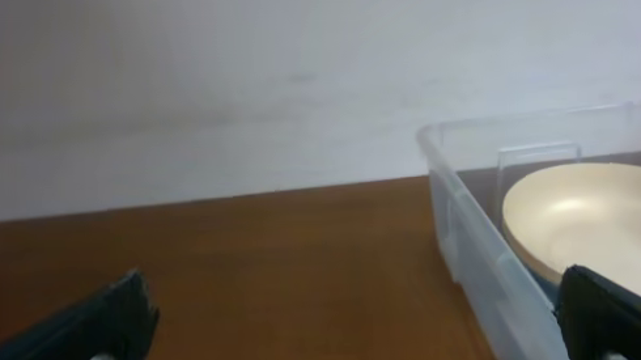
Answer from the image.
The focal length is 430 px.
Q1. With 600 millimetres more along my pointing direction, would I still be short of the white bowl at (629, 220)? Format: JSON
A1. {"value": false}

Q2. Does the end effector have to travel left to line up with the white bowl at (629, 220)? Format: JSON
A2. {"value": false}

